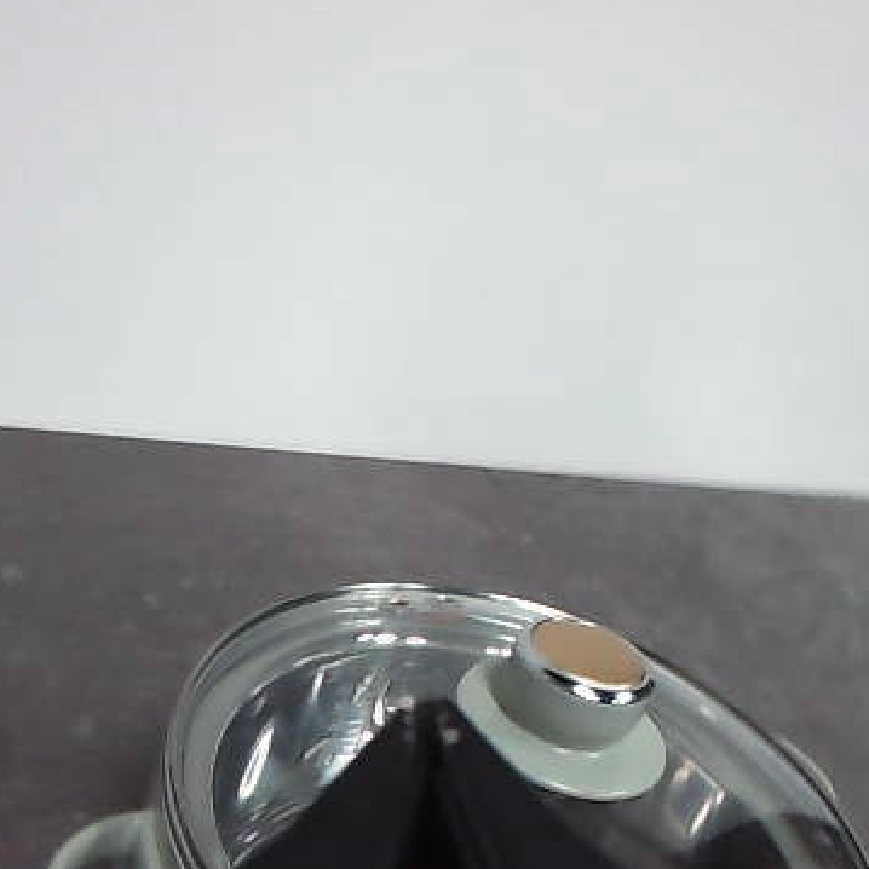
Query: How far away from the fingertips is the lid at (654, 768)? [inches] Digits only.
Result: 8.5
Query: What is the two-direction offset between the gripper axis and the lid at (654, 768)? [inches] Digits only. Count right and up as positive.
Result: [2.7, -4.6]
